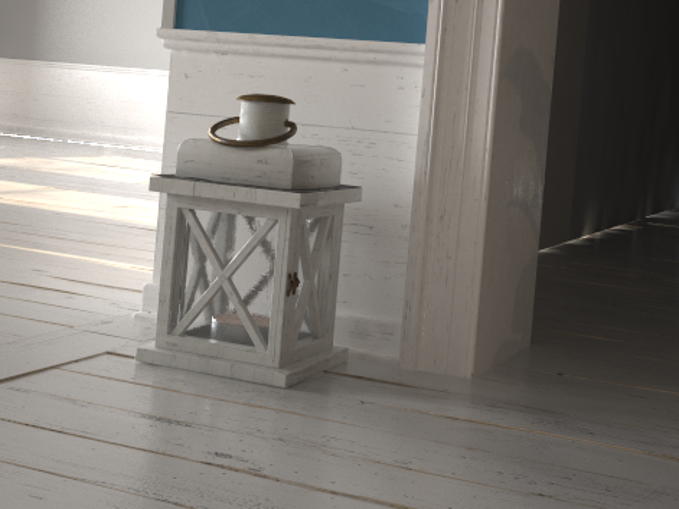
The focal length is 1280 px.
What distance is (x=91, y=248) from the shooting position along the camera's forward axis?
365 cm

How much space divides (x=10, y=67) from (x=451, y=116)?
8.21 m

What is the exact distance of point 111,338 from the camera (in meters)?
2.40

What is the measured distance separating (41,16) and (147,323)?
774 cm

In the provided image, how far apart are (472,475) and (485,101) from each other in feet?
2.60

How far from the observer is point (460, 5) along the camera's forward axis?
2.28 metres

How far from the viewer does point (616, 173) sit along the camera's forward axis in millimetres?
5832

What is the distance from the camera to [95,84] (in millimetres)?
9634

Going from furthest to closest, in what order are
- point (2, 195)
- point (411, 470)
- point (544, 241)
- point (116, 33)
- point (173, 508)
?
1. point (116, 33)
2. point (2, 195)
3. point (544, 241)
4. point (411, 470)
5. point (173, 508)

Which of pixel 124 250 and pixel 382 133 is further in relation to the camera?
pixel 124 250

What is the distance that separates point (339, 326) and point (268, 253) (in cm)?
33

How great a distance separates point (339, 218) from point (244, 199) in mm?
258

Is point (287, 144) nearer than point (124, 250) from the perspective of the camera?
Yes

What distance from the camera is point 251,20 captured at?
8.13 feet

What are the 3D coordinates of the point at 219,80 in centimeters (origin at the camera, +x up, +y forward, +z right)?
(35, 251, -24)

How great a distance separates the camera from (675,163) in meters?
7.53

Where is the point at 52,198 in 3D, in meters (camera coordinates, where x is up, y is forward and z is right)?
(0.22, 5.03, -1.14)

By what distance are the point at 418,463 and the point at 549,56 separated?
1.14m

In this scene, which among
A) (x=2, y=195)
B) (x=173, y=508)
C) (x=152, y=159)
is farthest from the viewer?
(x=152, y=159)

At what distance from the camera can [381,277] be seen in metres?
2.42

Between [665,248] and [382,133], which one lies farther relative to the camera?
[665,248]

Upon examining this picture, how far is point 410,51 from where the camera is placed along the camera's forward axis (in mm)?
2332

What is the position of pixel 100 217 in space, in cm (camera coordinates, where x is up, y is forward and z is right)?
(13, 448, -84)
